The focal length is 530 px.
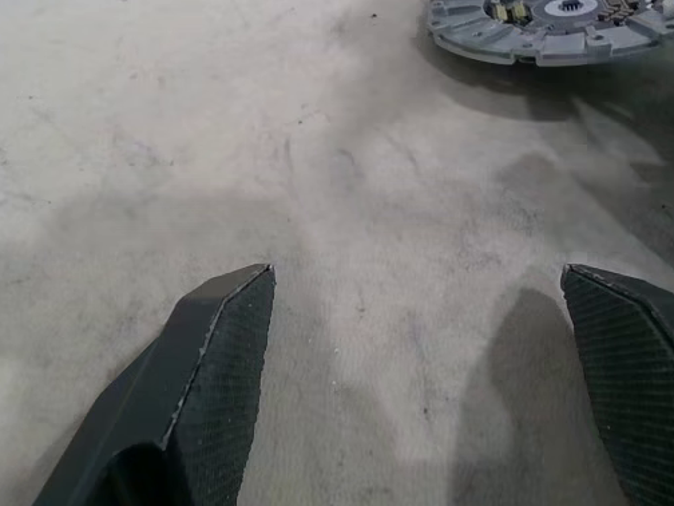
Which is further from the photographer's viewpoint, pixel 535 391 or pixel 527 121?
pixel 527 121

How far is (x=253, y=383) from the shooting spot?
0.301 ft

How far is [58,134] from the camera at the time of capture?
149 millimetres

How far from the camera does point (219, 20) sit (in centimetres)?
18.3

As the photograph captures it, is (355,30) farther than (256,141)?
Yes

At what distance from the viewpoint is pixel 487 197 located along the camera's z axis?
0.123 metres

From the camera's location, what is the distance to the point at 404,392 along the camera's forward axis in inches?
3.65

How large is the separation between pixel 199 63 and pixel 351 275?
97 millimetres

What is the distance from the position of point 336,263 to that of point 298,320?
16 millimetres

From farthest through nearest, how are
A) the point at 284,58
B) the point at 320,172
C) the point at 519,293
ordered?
the point at 284,58 → the point at 320,172 → the point at 519,293

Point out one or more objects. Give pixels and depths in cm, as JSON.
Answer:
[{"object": "lid", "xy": [586, 3], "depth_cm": 15.5}]

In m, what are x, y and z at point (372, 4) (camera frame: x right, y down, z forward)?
(0.013, -0.090, 0.186)

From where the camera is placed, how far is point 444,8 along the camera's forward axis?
16.3 cm

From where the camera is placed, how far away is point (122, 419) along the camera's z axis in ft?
0.215

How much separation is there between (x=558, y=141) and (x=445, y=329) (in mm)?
66

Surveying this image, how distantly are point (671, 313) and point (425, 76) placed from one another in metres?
0.106

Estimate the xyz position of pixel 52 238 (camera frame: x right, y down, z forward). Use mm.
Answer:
(-64, -3, 124)

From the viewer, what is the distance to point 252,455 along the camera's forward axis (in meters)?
0.084
